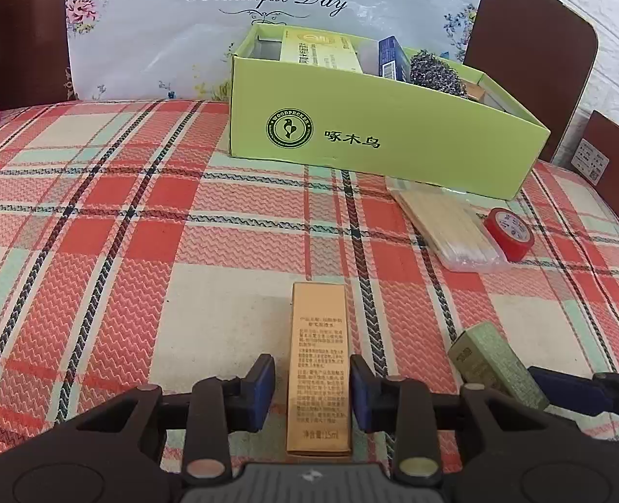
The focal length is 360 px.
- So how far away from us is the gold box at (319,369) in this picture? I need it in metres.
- approx. 0.130m
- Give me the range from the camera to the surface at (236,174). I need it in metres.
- approx. 0.273m
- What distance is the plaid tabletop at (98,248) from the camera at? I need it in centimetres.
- approx. 19.9cm
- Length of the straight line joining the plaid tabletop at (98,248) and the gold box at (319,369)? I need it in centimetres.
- approx. 15.9cm
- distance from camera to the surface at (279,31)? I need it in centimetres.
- approx. 34.6cm
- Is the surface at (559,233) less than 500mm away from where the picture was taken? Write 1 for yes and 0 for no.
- 1
